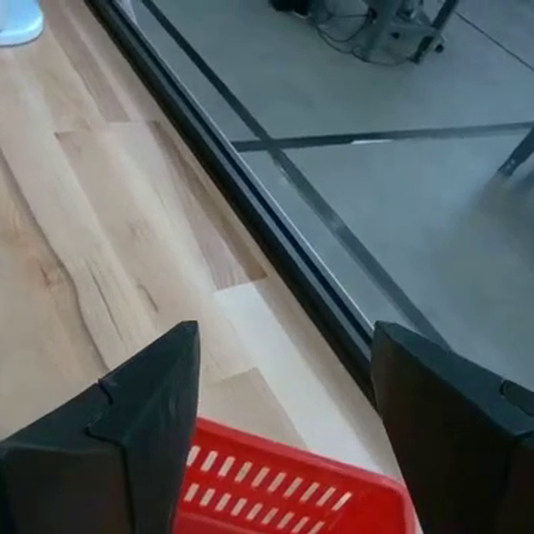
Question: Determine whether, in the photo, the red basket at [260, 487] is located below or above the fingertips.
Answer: below

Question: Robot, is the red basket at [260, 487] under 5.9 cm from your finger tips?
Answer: no

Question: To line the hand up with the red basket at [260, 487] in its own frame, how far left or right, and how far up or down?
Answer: 0.7 cm to the left, 9.5 cm down

